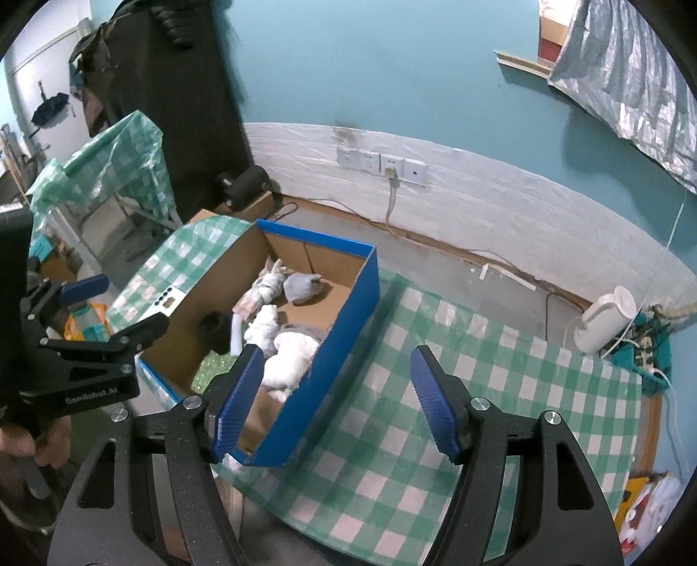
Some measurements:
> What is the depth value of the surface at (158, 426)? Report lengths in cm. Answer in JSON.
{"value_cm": 6.5}
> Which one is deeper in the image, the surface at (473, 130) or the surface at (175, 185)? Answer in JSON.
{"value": "surface at (175, 185)"}
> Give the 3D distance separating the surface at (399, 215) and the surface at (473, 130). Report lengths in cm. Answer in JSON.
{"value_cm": 44.9}
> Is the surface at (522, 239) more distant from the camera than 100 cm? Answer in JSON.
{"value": false}
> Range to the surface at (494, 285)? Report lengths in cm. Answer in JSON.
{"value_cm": 84.5}
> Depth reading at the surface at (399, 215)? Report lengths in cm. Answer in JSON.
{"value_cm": 97.9}
